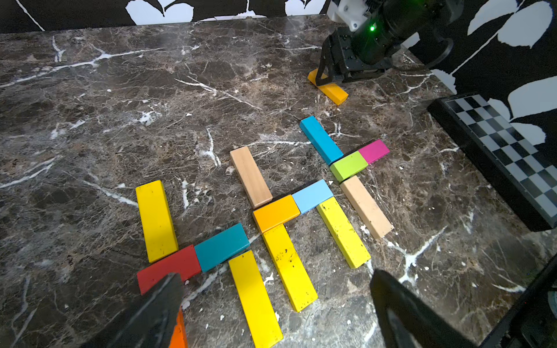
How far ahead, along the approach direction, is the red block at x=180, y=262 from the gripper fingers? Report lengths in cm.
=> 8.7 centimeters
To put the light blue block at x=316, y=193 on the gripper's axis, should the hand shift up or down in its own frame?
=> down
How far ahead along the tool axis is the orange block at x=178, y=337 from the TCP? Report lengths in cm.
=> 3.8 centimeters
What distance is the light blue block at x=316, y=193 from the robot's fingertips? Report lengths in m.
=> 0.206 meters
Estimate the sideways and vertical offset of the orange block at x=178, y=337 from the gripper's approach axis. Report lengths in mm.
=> left by 93 millimeters; down by 136 millimeters
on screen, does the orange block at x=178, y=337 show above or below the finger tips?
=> below
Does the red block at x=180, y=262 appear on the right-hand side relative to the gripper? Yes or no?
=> no
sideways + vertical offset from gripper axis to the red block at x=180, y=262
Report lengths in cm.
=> left by 10.3 centimeters; down by 9.8 centimeters
